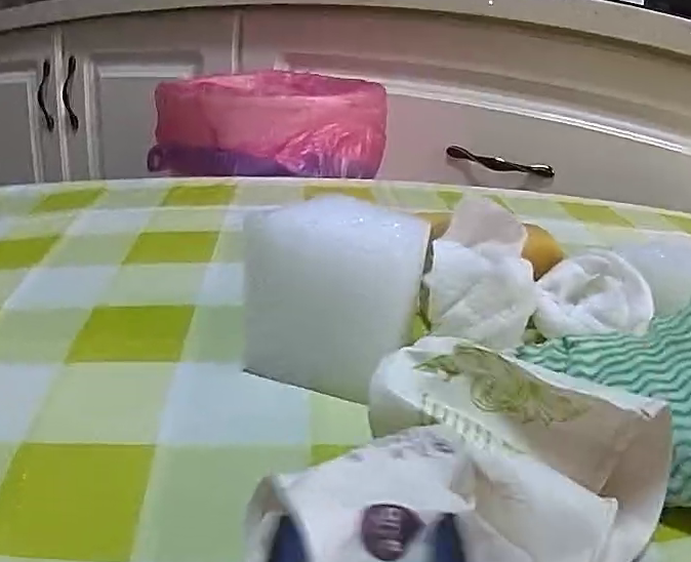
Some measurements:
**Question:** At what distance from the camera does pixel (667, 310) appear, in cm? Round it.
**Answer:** 33 centimeters.

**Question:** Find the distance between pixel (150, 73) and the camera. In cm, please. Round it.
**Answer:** 91 centimeters.

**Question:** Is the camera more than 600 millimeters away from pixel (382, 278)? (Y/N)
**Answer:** N.

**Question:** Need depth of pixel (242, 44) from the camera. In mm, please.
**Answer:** 823 millimeters.

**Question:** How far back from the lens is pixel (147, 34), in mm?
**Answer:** 884 millimeters.

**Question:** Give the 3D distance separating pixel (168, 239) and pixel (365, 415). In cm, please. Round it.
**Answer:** 23 centimeters.

